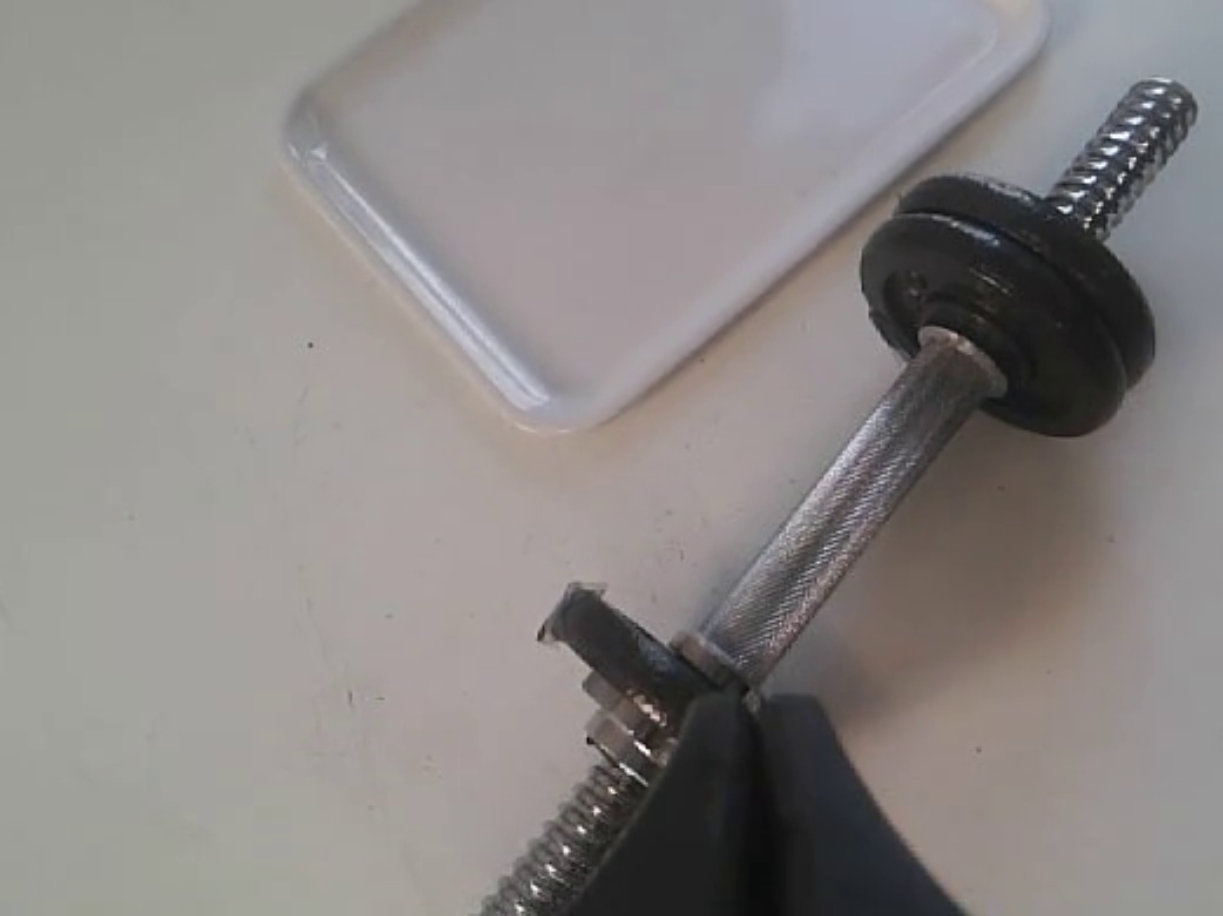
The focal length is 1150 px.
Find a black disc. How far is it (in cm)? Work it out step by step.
Pixel: (942, 271)
Edge pixels: (871, 236), (1117, 405)
Apparent span = √((1117 − 871)² + (405 − 236)²) = 298 px
True span ≈ 8.8 cm
Distance = focal length × true span ÷ apparent span = 1150 × 8.8 ÷ 298 = 34.0 cm
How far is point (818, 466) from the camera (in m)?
0.398
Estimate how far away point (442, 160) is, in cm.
46.0
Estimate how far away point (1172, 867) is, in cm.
34.1
